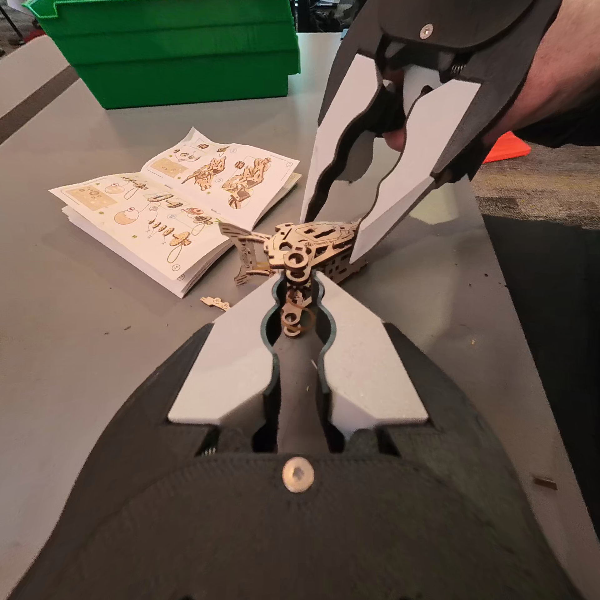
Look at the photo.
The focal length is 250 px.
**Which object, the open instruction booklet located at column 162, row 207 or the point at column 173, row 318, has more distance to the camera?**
I'd go with the open instruction booklet located at column 162, row 207.

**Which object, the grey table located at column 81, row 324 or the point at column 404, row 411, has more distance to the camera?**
I'd go with the grey table located at column 81, row 324.

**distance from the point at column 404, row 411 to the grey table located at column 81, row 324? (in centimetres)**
About 23.6 centimetres, straight-line.

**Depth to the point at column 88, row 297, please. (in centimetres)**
That's 20.7 centimetres.

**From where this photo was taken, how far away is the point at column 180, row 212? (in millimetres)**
Roughly 235 millimetres.

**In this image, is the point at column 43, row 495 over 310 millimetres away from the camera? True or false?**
false

